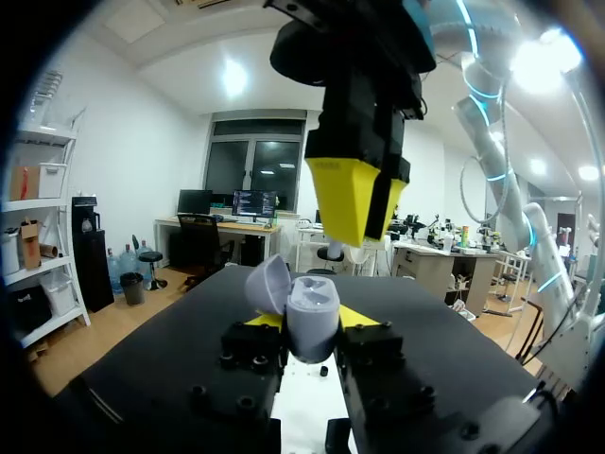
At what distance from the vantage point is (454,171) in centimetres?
254.0

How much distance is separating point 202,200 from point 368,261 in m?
2.360

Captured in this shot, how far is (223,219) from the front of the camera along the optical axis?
2546 millimetres

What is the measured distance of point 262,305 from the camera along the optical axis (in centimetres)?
9.2

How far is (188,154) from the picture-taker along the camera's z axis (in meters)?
2.610

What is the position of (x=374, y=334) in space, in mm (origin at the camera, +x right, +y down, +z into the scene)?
(28, 45, 76)

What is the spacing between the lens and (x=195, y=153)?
2.774 m

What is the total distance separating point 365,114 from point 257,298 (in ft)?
0.316

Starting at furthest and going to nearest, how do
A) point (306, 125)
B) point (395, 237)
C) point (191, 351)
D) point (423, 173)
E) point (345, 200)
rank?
point (306, 125) → point (423, 173) → point (395, 237) → point (191, 351) → point (345, 200)

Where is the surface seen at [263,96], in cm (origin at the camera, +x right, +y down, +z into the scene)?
(-68.6, -191.1, 230.5)

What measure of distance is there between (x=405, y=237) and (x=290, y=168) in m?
2.015

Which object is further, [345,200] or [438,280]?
[438,280]

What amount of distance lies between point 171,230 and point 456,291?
11.707 ft

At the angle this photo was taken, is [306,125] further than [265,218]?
Yes

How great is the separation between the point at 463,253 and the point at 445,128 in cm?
223.0

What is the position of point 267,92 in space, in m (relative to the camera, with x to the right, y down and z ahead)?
(-0.606, -1.895, 2.183)

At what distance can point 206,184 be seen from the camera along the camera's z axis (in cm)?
305.7

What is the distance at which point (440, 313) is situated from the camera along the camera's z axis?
385 mm

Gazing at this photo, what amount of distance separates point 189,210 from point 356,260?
243.5 cm

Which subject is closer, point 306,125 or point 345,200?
point 345,200

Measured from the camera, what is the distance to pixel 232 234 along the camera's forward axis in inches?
91.03

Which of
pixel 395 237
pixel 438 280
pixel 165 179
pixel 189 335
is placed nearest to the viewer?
pixel 189 335

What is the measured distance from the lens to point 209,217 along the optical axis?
169.9 centimetres
